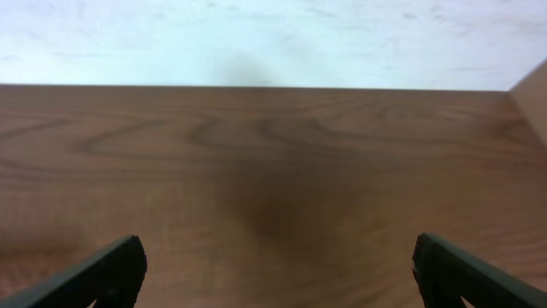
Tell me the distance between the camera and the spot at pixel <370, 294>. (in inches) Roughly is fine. 12 in
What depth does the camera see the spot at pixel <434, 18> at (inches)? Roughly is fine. 15 in
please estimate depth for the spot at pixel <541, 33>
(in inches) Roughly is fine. 17 in
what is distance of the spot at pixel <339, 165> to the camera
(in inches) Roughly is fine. 15 in
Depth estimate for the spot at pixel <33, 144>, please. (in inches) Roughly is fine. 14 in
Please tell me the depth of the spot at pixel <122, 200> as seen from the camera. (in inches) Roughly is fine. 13 in
